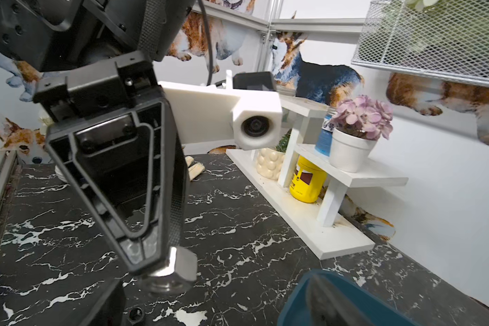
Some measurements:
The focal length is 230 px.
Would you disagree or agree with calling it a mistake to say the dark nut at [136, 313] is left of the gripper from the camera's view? disagree
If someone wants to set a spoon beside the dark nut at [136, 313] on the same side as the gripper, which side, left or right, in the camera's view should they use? right
